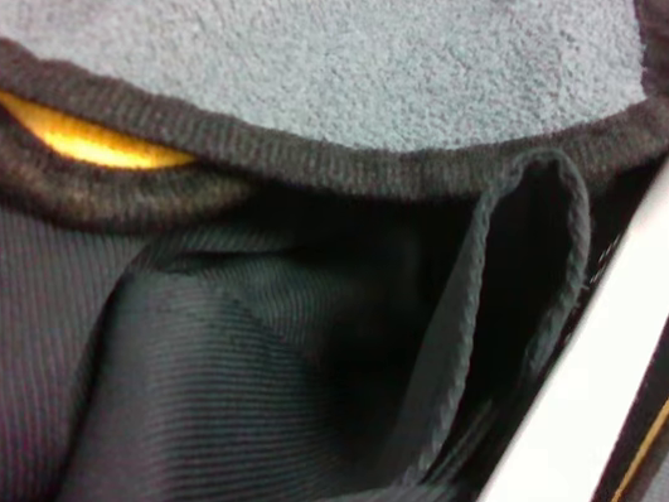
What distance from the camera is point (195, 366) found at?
0.365 feet

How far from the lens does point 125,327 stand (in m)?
0.112

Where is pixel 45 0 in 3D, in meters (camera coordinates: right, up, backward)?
(-0.045, 0.039, -0.121)

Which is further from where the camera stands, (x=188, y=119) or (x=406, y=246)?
(x=406, y=246)

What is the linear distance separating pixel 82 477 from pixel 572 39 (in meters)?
0.105

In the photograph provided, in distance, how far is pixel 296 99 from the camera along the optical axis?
0.123 m

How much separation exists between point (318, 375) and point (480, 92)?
0.054 m

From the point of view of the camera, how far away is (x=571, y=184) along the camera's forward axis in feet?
0.346

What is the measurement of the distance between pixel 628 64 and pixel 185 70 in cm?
7.4

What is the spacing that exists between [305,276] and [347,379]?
0.75 inches

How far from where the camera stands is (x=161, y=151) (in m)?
0.116

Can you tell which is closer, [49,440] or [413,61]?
[49,440]

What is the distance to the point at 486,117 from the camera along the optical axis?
12.5 cm

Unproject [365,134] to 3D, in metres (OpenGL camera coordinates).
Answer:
(0.005, 0.018, -0.122)

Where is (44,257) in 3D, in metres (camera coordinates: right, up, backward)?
(-0.042, -0.001, -0.113)

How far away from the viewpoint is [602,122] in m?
0.123

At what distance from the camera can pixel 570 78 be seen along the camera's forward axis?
0.422ft

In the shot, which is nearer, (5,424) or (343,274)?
(5,424)

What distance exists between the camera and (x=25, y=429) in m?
0.103
